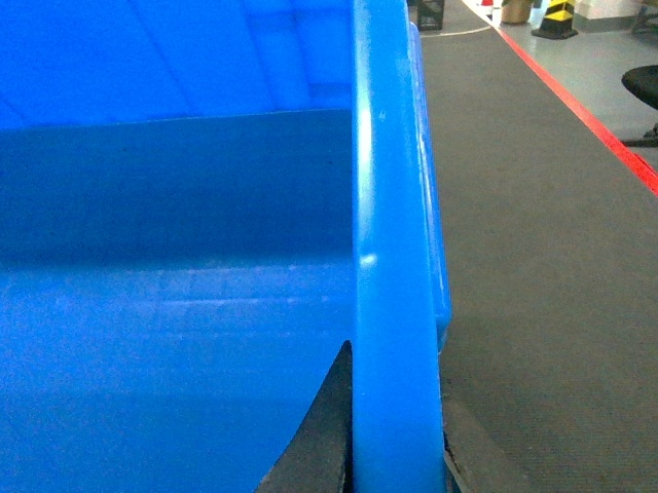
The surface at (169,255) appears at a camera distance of 0.281 m.
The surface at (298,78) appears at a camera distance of 0.257 m.
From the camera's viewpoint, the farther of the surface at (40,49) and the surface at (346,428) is the surface at (40,49).
